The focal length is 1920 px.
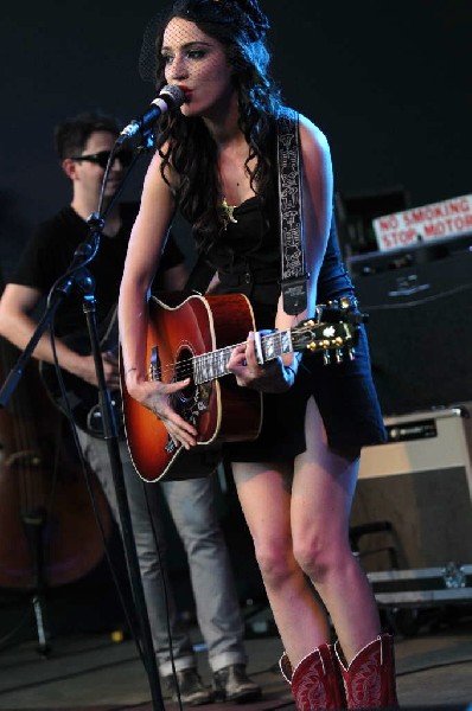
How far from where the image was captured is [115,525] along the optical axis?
29.9ft

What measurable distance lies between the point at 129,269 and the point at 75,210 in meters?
2.22

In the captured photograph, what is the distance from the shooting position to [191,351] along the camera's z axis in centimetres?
459

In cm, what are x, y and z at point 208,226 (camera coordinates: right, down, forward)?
(-7, -30, 449)

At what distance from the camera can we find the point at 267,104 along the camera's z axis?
14.5ft

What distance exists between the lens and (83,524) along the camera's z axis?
864cm

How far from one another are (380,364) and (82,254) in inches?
115

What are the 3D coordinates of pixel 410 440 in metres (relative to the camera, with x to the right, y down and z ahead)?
(0.66, 0.32, 7.20)

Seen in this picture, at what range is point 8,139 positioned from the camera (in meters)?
9.38

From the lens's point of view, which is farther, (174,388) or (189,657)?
(189,657)

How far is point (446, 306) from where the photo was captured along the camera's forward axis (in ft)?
23.9

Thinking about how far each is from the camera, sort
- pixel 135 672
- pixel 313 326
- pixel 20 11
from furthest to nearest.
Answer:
pixel 20 11
pixel 135 672
pixel 313 326

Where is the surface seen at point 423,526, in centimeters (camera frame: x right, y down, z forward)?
(70, 64, 713)

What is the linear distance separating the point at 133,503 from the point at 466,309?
1.61 metres

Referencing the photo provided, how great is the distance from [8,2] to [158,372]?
484cm

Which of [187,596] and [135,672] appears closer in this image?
[135,672]

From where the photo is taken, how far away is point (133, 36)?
9455 millimetres

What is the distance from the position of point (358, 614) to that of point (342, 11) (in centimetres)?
616

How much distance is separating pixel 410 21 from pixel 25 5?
200 cm

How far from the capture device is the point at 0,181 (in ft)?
30.7

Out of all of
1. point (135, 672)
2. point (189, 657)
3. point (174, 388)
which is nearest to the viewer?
point (174, 388)

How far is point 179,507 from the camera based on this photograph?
6364mm

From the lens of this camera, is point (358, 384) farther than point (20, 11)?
No
